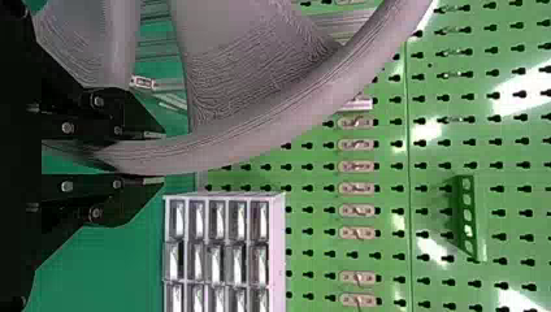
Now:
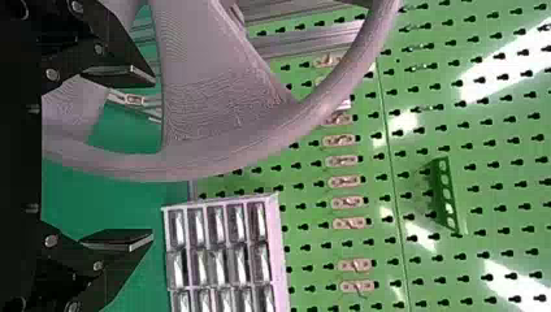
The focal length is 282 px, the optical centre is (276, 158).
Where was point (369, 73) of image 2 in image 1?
[396, 76]
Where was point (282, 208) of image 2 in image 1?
[288, 209]
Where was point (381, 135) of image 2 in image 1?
[401, 144]
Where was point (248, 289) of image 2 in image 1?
[243, 290]
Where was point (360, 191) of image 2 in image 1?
[372, 201]
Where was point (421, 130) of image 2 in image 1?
[446, 143]
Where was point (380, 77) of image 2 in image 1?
[407, 81]
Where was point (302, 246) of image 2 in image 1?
[304, 251]
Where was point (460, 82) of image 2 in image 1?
[497, 94]
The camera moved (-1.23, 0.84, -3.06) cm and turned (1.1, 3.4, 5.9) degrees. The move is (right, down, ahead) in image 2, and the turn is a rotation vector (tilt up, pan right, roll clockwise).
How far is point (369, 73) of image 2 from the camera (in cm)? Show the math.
Match in image 1: (396, 76)
Lens distortion: small
Corrected for the turn = (396, 76) rotated by (-1.1, -3.4, -5.9) degrees = (368, 73)
Disparity in x = 368 − 369 = -1 px, too small to triangulate
Depth ≈ 68.2 cm
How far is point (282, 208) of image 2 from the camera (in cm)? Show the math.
Match in image 1: (288, 209)
Lens distortion: small
Corrected for the turn = (288, 209) rotated by (-1.1, -3.4, -5.9) degrees = (277, 214)
Disparity in y = 214 − 208 = 6 px, too small to triangulate
Depth ≈ 69.3 cm
